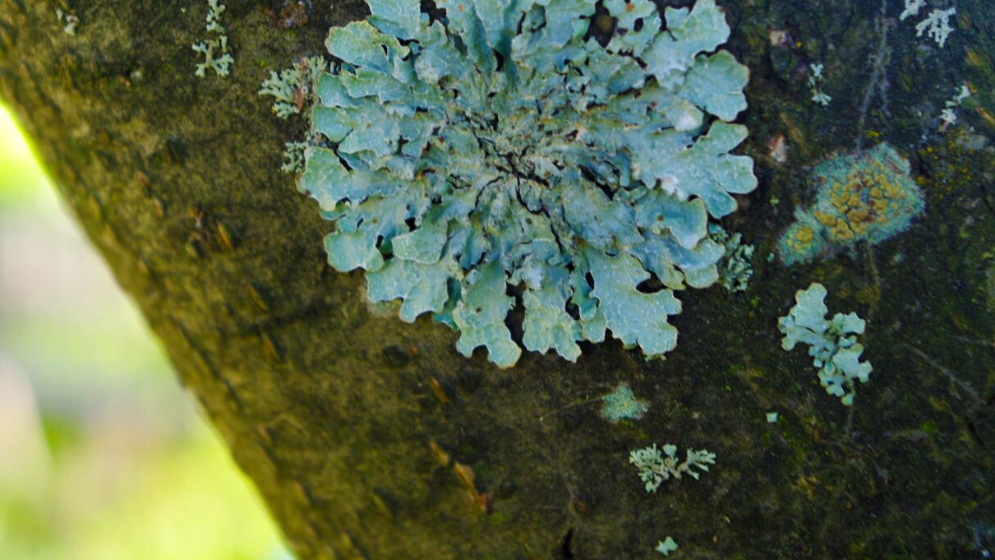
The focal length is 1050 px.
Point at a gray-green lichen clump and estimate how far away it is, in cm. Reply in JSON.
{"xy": [531, 154], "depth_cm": 14.5}
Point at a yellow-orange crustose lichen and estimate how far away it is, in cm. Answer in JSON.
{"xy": [854, 204], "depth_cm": 14.2}
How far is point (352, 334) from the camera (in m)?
0.157
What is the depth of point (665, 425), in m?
0.151
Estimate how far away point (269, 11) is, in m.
0.148
